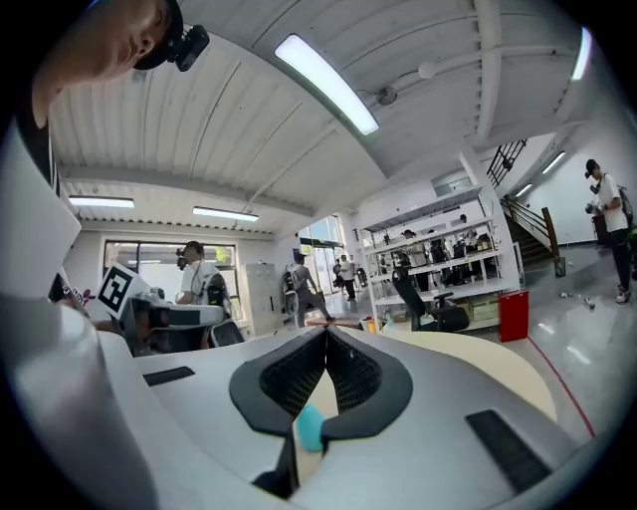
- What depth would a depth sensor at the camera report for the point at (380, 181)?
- 8.5 ft
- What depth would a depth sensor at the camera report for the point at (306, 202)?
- 10.7 ft
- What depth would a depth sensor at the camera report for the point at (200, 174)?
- 5.6 ft
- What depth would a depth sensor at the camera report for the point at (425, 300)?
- 5.5 ft
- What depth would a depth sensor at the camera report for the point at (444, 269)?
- 7.1 ft
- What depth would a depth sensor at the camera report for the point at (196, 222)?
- 9.7 ft
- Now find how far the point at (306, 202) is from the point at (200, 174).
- 7.0 ft
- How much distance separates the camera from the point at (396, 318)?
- 7.2 ft
